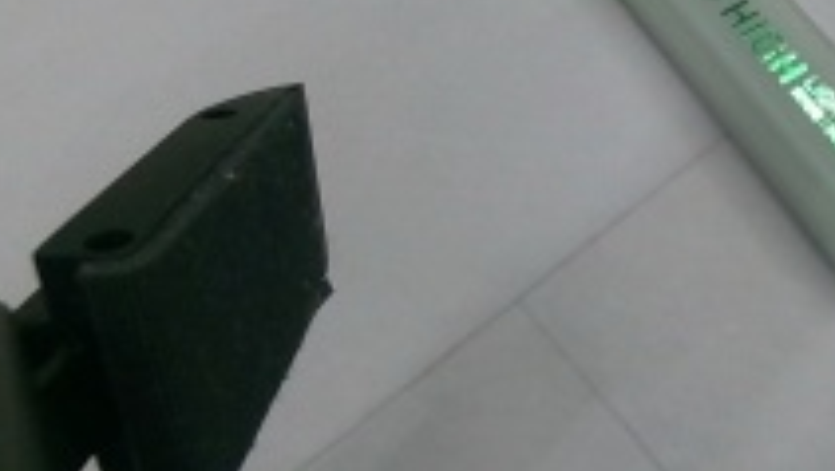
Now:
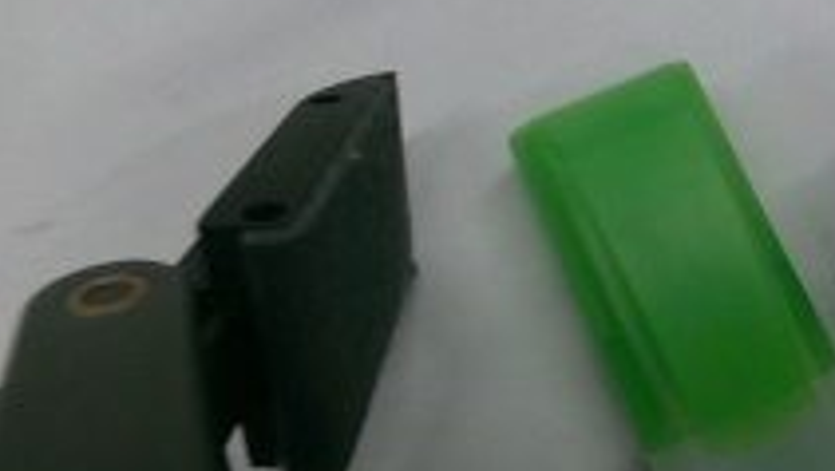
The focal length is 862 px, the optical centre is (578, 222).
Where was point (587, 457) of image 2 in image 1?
[578, 1]
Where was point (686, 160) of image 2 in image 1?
out of view
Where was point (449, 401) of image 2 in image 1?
out of view
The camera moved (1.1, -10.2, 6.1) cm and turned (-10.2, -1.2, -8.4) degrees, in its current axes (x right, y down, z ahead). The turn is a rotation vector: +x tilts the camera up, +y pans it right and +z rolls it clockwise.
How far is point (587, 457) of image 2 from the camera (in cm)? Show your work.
Match in image 1: (578, 1)
Lens distortion: small
With the camera's turn undone = (578, 1) rotated by (10.2, 1.2, 8.4) degrees = (643, -168)
Disparity in y = -168 - 457 = -625 px
Pixels from centre = -168 - 222 = -390 px
Depth = (focal length · move down - pixels from centre · move ahead) / disparity = (862 · (-10.2) - (-390) · 6.1) / (-625) = (-8792.4 - (-2379)) / (-625) = -6413.4 / (-625) = 10.3 cm
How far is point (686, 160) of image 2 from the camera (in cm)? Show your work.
Match in image 1: out of view, so can't triangulate
Depth ≈ 9.7 cm
